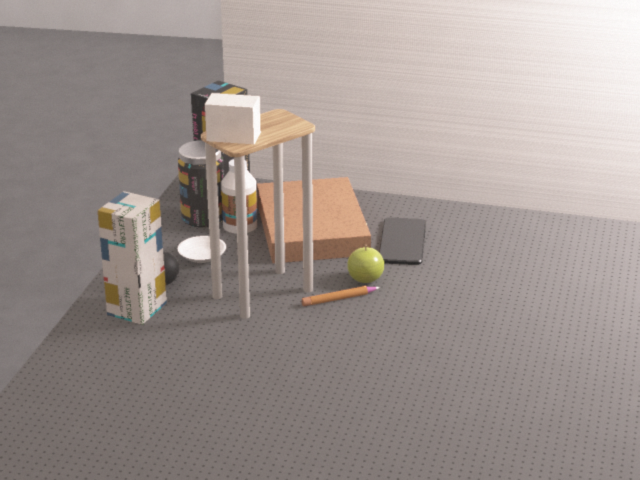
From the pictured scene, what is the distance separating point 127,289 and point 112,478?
1.278ft

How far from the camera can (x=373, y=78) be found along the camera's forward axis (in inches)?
107.64

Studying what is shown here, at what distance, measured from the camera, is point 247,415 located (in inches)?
75.19

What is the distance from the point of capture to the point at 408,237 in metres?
2.34

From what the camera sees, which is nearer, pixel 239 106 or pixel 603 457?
pixel 603 457

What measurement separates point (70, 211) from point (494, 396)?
219.8 centimetres

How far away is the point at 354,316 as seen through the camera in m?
2.14

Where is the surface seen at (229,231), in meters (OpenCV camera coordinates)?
(-0.158, -0.015, 2.380)

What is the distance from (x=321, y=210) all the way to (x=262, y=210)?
105mm

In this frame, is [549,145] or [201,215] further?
[549,145]

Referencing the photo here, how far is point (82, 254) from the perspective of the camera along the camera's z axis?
3.68m

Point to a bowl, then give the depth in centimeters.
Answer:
(198,249), 231.9 centimeters

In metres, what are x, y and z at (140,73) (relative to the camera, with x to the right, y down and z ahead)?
(-0.633, -0.587, 4.817)

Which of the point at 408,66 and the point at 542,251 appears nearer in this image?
the point at 542,251

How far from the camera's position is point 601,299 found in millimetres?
2177

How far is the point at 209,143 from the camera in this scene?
2031mm

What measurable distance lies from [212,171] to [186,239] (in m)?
0.27

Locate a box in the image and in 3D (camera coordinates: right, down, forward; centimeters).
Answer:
[330,219], at (1.8, -3.5, 233.6)

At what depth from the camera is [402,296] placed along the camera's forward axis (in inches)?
86.16
